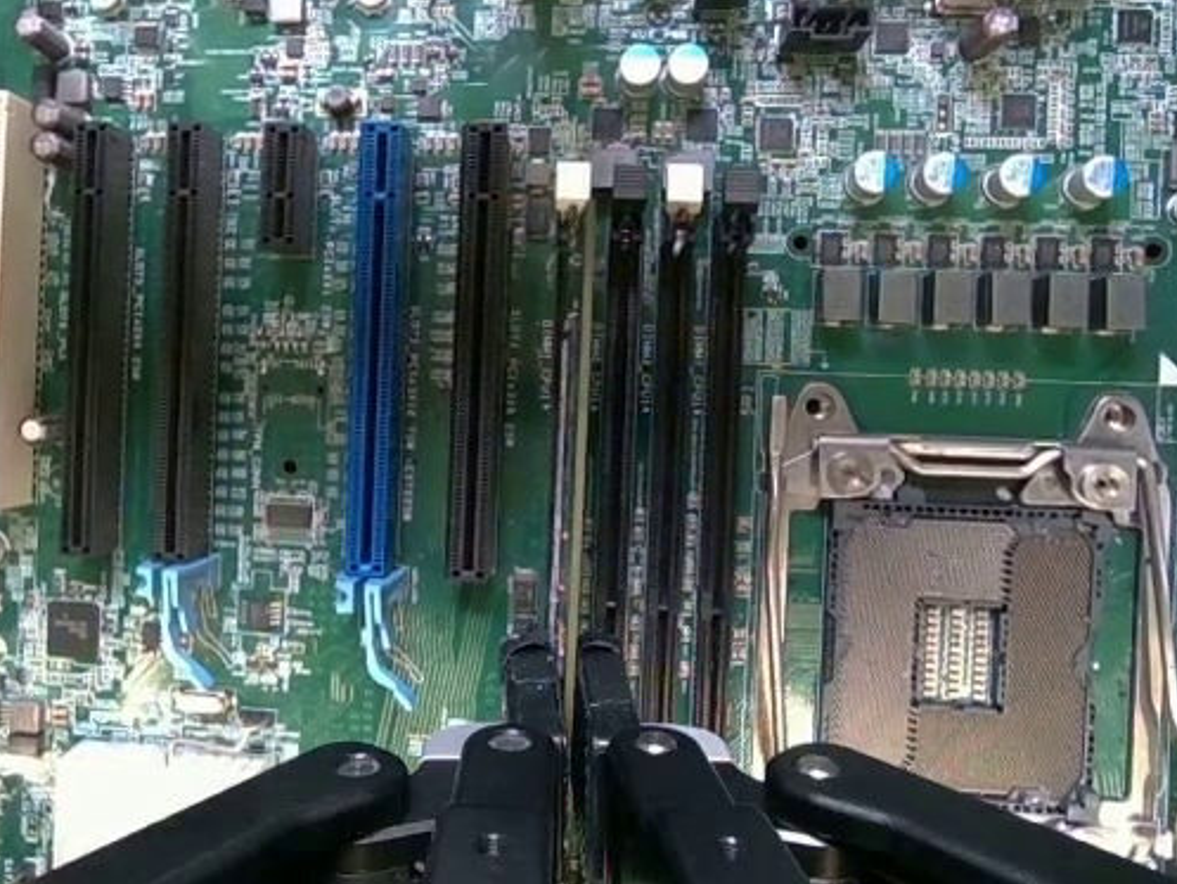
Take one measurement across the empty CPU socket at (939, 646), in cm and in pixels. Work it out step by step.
Real span ≈ 4.8 cm
Opposite edges: (827, 638), (1084, 657)
Apparent span = sqrt((1084 - 827)^2 + (657 - 638)^2) = 258 px
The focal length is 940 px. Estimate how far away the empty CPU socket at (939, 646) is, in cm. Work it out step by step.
Depth = focal length * real span / apparent span = 940 * 4.8 / 258 = 17.5 cm
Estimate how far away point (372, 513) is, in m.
0.187
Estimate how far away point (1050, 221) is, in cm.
17.9
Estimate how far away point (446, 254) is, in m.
0.192
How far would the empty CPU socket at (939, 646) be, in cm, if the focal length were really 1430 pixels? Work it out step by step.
Depth = focal length * real span / apparent span = 1430 * 4.8 / 258 = 26.6 cm
